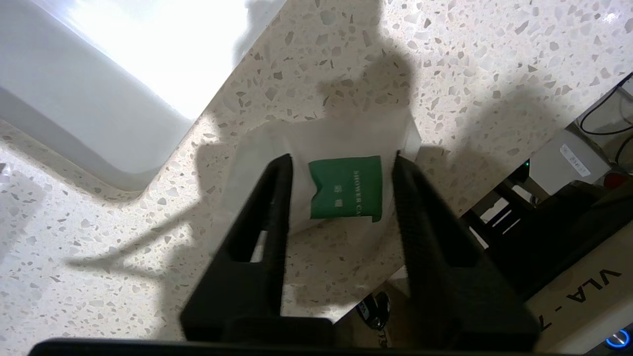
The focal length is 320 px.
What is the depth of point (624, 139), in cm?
103.2
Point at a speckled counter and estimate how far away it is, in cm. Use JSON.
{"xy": [445, 59], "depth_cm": 13.0}
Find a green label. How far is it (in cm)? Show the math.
Position in the image: (346, 188)
Edges: (316, 191), (381, 188)
Apparent span = √((381 − 316)² + (191 − 188)²) = 65 px
Real span ≈ 2.5 cm
Depth = focal length × real span ÷ apparent span = 320 × 2.5 ÷ 65 = 12.3 cm
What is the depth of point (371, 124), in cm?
13.9
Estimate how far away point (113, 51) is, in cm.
22.5
